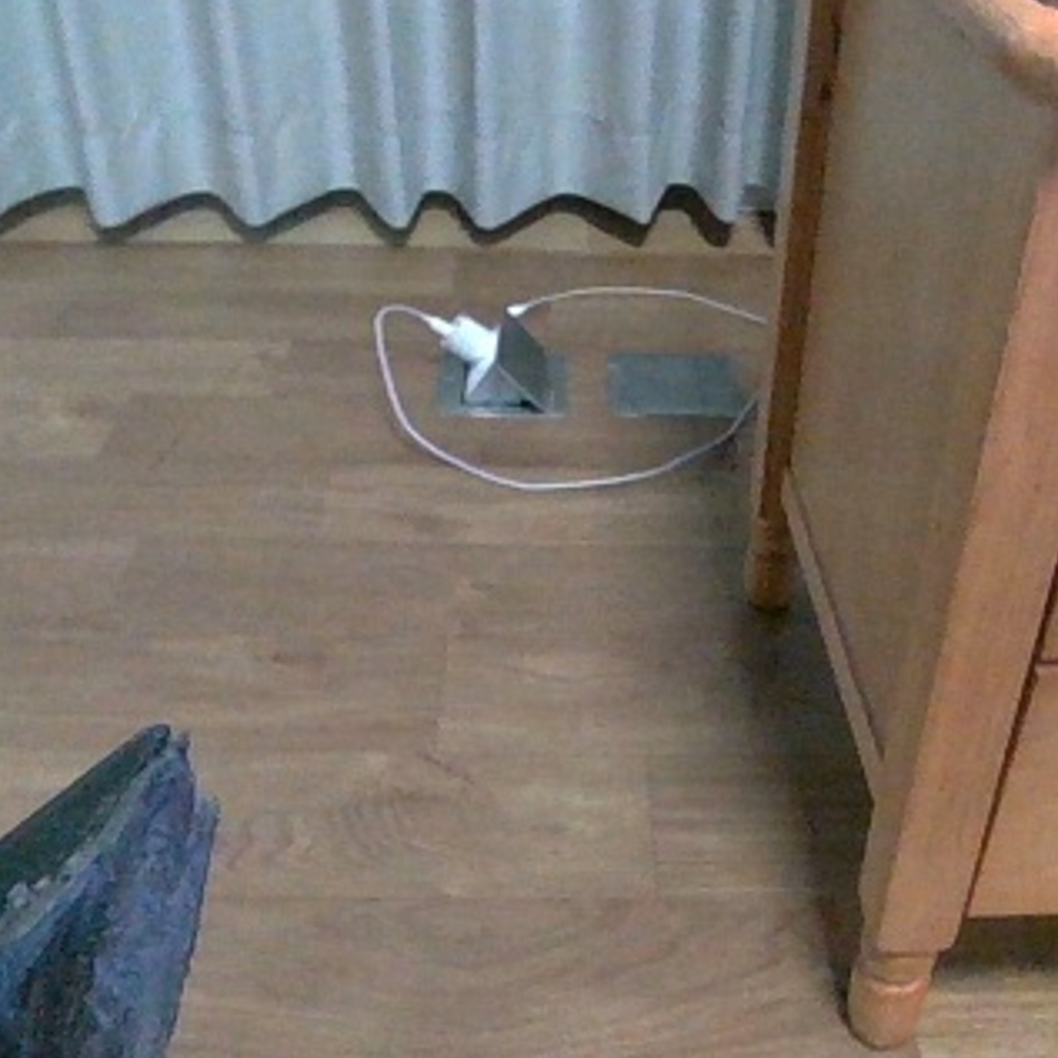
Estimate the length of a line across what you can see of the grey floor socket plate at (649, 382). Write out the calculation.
Actual size ≈ 12.1 cm
Opposite edges: (609, 387), (739, 387)
Size in the image = 739 − 609 = 130 px
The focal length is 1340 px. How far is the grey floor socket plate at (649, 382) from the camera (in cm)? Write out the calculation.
Depth = focal length × actual size / size in the image = 1340 × 12.1 / 130 = 124.7 cm
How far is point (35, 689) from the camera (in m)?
0.884
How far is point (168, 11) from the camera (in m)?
1.354
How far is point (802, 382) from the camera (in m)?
0.834
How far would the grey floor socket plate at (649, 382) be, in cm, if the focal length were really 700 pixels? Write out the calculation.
Depth = focal length × actual size / size in the image = 700 × 12.1 / 130 = 65.2 cm
